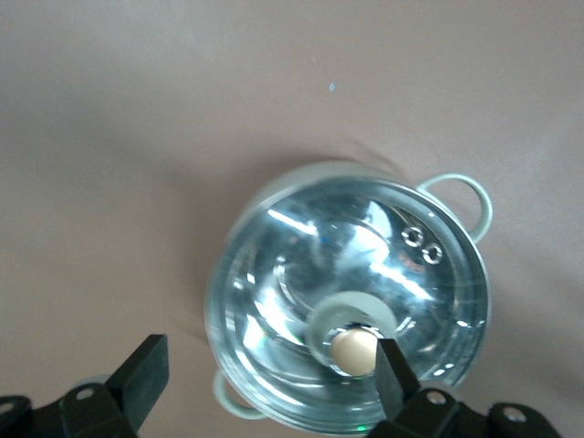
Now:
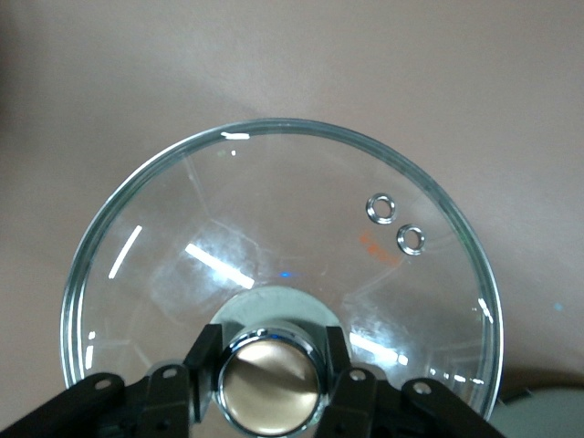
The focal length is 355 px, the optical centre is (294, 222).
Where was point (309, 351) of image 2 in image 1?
moved
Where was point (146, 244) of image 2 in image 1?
out of view
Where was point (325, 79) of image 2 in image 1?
out of view
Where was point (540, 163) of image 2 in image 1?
out of view
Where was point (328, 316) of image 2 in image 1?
moved
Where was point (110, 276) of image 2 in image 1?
out of view
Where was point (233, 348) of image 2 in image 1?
moved
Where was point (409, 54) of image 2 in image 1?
out of view
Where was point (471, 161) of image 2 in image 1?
out of view
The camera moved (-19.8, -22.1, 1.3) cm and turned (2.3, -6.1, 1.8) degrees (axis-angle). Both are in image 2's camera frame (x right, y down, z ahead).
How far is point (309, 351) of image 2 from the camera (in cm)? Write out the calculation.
Match in image 1: it moved, so can't triangulate
Depth by eye ≈ 14.1 cm
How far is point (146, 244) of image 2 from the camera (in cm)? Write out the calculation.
Match in image 1: out of view, so can't triangulate
Depth by eye ≈ 21.1 cm
